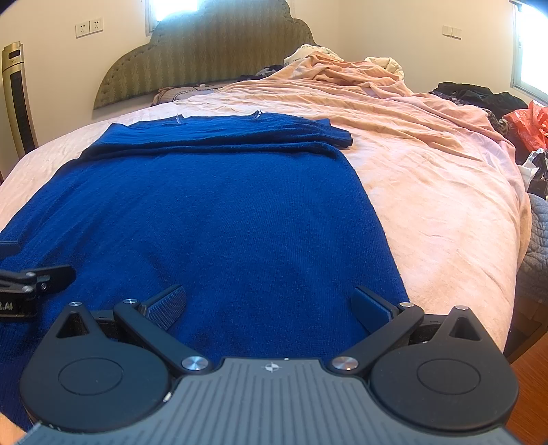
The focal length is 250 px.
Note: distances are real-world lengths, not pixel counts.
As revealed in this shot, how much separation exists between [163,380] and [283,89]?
2.777 ft

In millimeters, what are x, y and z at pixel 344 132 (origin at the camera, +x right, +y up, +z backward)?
(110, 140, -345)

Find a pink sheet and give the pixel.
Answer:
[438, 191]

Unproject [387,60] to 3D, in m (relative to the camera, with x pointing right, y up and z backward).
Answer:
(0.503, 0.717, -0.826)

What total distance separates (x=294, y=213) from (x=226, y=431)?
0.564 ft

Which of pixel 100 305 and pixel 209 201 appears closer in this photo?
pixel 100 305

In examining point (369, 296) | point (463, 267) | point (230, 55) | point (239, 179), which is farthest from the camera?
point (230, 55)

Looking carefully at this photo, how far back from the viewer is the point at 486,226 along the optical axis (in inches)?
7.33

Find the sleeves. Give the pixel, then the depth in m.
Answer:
(219, 138), 0.315 m

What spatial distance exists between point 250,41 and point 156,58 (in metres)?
0.68

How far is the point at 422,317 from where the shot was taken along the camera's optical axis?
0.249 ft

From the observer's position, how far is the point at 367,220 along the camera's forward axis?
0.19m

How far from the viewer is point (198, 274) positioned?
14.9 centimetres

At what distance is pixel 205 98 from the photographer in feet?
2.15

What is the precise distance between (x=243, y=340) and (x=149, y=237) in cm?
10.4

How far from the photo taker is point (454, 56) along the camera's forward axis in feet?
3.95

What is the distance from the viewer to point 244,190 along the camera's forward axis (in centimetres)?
22.4

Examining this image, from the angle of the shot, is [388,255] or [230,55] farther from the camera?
[230,55]

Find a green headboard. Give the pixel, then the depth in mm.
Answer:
[205,51], 1286 mm

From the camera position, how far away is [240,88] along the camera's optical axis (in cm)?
76.7
